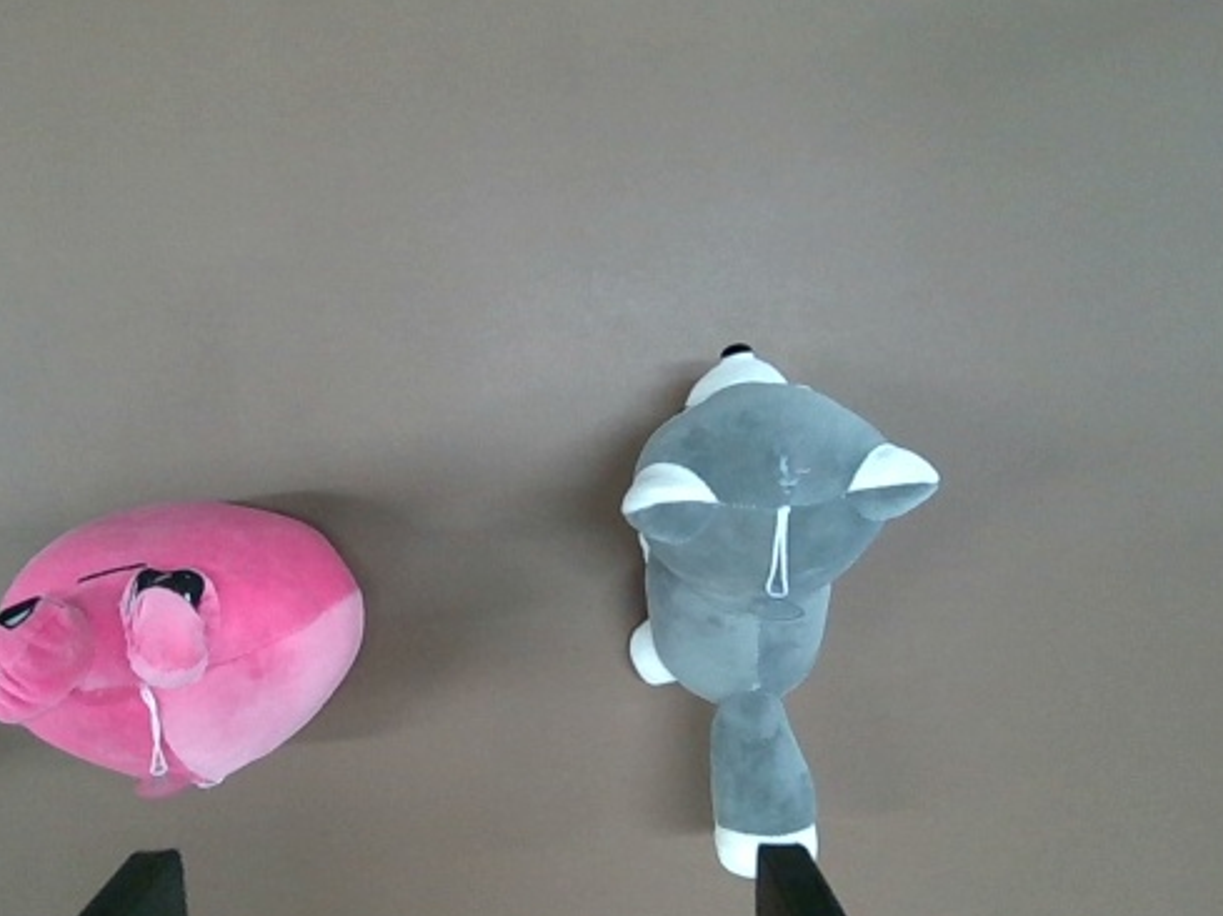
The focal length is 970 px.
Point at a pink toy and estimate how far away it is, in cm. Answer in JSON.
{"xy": [171, 639], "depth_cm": 39.7}
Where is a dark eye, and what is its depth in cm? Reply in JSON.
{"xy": [16, 614], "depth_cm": 40.7}
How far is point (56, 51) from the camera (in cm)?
55.0
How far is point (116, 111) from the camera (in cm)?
55.5
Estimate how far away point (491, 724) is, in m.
0.601
